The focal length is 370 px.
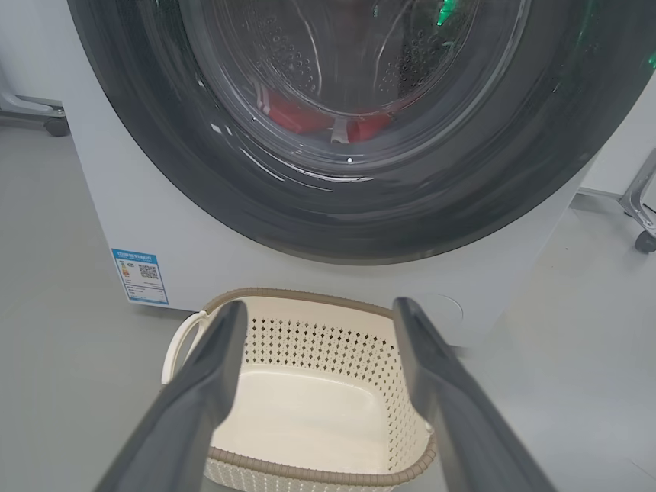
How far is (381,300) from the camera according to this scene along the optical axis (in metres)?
0.529

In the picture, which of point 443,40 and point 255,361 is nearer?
point 443,40

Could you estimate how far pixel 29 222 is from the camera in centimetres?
72.4

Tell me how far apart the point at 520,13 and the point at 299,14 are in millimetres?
202

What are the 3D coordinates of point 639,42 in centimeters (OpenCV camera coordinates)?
(24.0, -15.7, 29.4)

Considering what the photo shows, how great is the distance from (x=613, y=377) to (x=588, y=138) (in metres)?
0.500

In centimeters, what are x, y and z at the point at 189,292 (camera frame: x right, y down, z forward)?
(-20.3, 6.9, 54.1)

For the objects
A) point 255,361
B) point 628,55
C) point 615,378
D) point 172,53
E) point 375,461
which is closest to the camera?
point 628,55

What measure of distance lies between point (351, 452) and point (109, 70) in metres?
0.497

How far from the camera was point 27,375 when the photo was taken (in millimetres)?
476

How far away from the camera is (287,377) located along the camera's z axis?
0.534 m

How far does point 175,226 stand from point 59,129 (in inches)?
33.92

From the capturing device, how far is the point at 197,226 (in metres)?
0.468

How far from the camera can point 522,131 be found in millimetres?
349

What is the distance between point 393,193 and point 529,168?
12.7cm

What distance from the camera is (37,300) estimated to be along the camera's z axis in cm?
57.8

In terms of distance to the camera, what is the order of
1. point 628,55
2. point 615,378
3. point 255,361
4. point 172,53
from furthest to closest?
point 615,378
point 255,361
point 172,53
point 628,55

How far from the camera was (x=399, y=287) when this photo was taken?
1.674 ft

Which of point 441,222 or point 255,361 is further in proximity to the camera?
point 255,361

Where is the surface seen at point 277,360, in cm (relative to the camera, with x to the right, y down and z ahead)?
(-7.4, 16.8, 53.5)

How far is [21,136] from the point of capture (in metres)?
1.004

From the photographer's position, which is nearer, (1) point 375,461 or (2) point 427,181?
(2) point 427,181

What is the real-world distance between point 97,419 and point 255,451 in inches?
8.10
